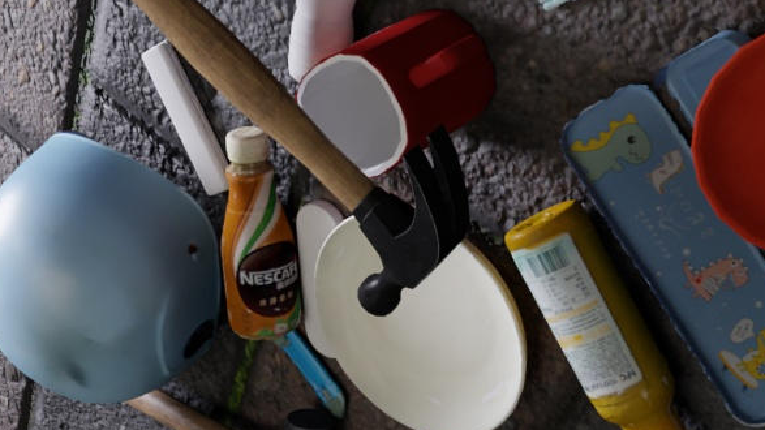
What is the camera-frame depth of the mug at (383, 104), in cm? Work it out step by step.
Opposite edges: (324, 134), (482, 40)
Actual span across the line of sight ≈ 11.5 cm
Apparent span = √((482 − 324)² + (134 − 40)²) = 184 px
Focal length ≈ 1200 px
Depth = focal length × actual span / apparent span = 1200 × 11.5 / 184 = 75.0 cm
